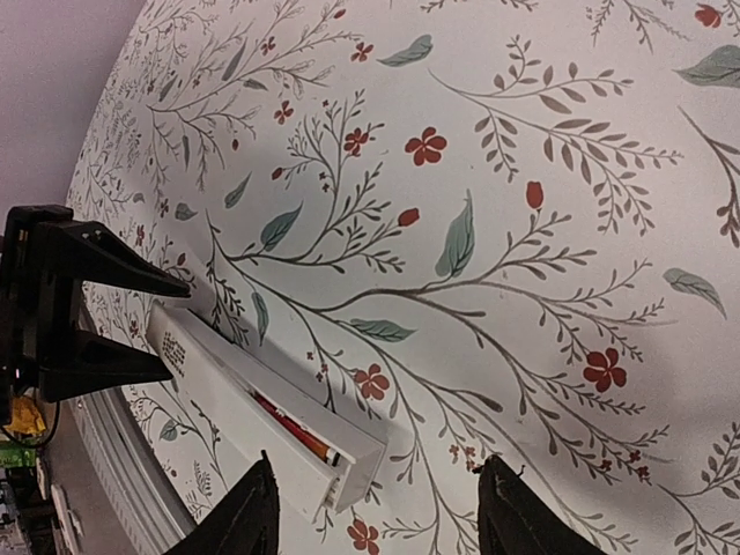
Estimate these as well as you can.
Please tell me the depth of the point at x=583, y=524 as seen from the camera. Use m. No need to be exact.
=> I'd estimate 0.10 meters.
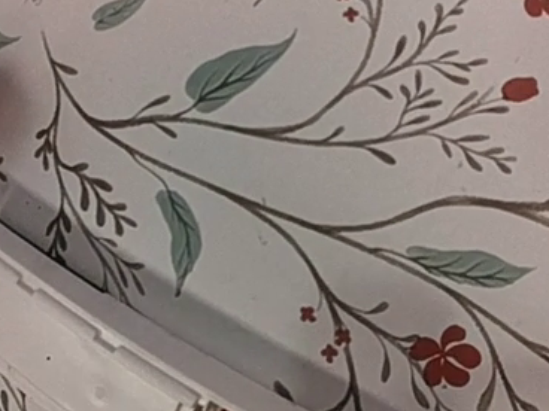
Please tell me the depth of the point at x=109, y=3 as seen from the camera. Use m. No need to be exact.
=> I'd estimate 0.14 meters.
